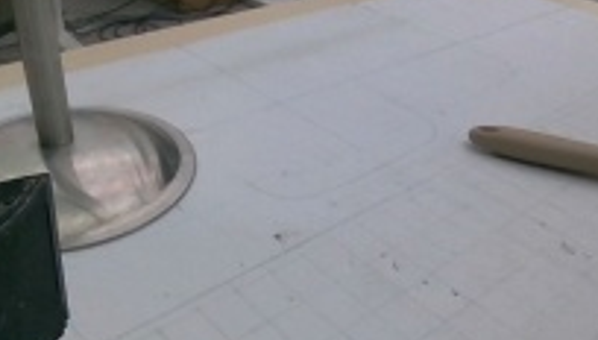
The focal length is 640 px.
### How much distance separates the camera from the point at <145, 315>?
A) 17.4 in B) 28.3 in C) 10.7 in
C

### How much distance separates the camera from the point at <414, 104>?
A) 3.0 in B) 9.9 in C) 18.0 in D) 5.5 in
C

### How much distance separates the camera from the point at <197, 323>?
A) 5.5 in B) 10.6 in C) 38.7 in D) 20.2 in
B

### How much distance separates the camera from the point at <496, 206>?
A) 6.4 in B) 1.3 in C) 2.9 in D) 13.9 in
D

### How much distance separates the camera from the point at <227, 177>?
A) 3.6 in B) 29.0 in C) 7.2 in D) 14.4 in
D

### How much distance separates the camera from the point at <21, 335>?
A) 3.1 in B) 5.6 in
A

